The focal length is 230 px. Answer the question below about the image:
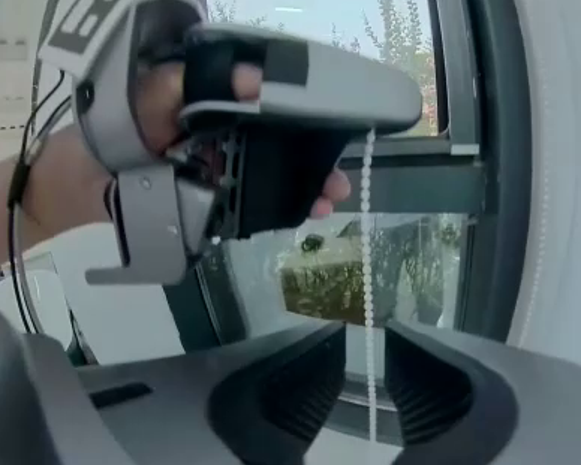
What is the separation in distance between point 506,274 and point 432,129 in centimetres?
19.8

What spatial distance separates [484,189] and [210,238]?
0.929 ft

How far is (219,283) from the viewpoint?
771 millimetres

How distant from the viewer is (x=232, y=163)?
0.474 ft

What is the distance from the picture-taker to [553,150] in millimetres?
91

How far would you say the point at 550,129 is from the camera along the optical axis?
0.296ft

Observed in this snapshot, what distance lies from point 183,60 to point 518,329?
35.4 cm

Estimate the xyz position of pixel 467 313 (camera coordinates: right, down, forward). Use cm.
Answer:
(27.6, 14.3, 28.4)

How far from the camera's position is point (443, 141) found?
20.1 cm

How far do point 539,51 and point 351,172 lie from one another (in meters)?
0.256

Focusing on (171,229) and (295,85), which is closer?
(295,85)

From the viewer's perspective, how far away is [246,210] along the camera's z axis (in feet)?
0.497

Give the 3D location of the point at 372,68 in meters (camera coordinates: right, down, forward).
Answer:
(0.034, -0.079, 0.086)

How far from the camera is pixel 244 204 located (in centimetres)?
15.0

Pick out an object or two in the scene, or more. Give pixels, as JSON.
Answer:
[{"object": "chain", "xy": [367, 228]}]

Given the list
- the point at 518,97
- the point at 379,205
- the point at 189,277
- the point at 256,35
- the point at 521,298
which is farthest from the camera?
the point at 189,277

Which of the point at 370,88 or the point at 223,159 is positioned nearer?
the point at 370,88

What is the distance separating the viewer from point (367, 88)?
0.089m
